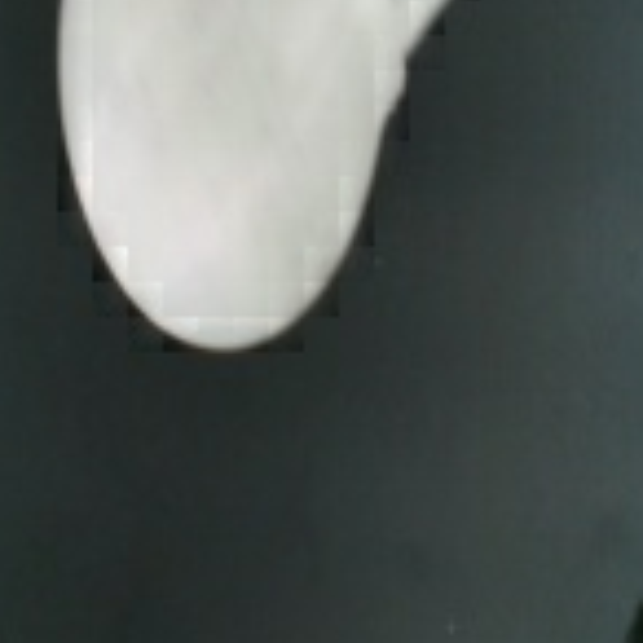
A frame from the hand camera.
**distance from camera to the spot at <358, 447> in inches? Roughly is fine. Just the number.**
7

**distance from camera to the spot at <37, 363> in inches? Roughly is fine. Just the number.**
7

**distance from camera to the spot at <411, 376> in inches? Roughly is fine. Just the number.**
7

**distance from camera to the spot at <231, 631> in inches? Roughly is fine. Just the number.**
7

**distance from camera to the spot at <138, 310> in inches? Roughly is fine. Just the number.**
7

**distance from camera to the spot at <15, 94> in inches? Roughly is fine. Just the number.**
6

